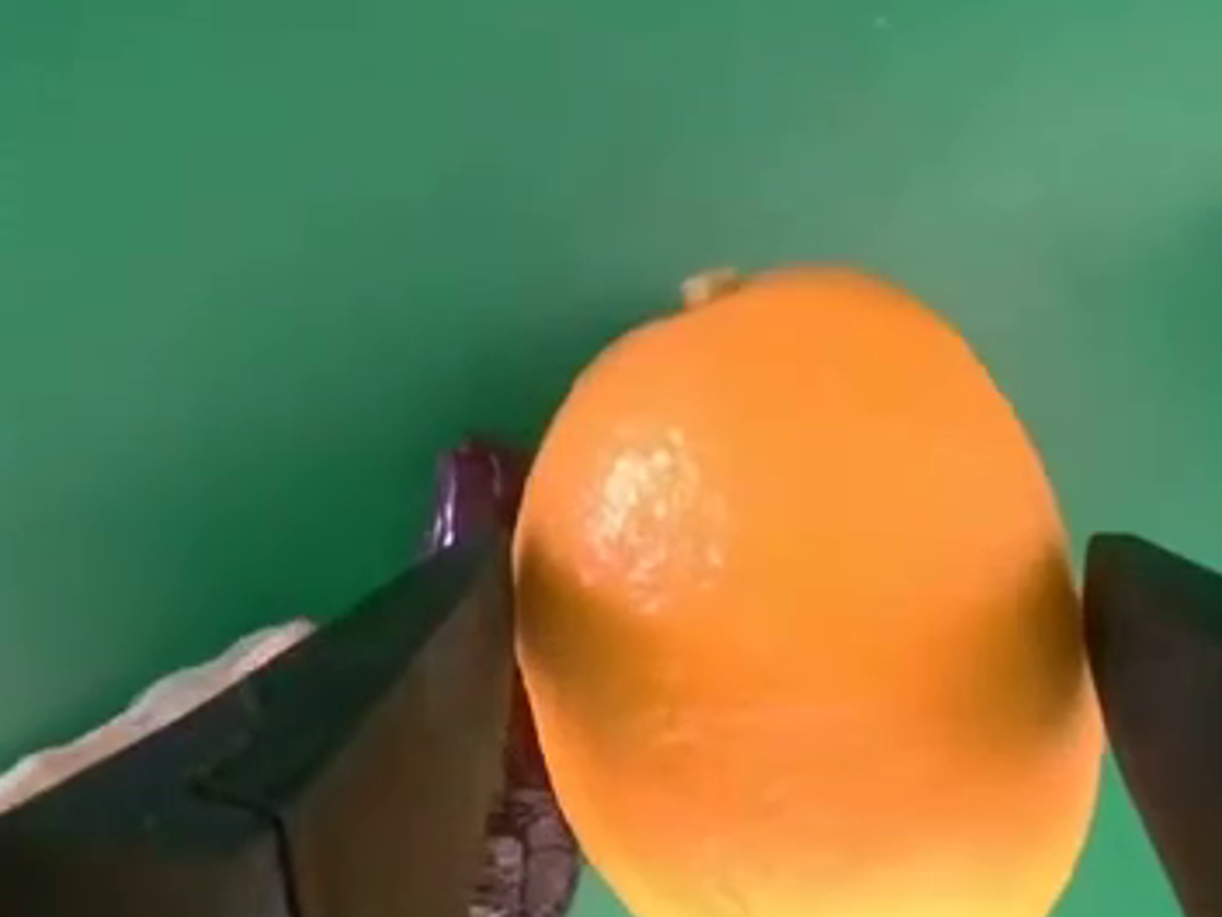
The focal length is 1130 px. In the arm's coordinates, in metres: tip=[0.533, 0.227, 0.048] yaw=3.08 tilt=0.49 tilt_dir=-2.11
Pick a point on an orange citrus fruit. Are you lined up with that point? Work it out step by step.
Orange citrus fruit: at (810, 620)
Spot straight below the gripper: (801, 573)
Offset right in the image ≈ -0.004 m
Offset up in the image ≈ -0.002 m
Image right, in the arm's axes = (cos(yaw), sin(yaw)) = (cos(3.08), sin(3.08)) = (-0.998, 0.062)
Image up, in the arm's axes = (-sin(yaw), cos(yaw)) = (-0.062, -0.998)
Move = offset right × image right + offset up × image up = -0.004 × (-0.998, 0.062) + (-0.002) × (-0.062, -0.998) = (0.004, 0.002) m
Target = tip + move = (0.533, 0.227) + (0.004, 0.002) = (0.537, 0.229) m
Length of the move = √(0.004² + 0.002²) = 0.004 m
Lined up (within 0.02 m)? 0.004 < 0.02, so yes
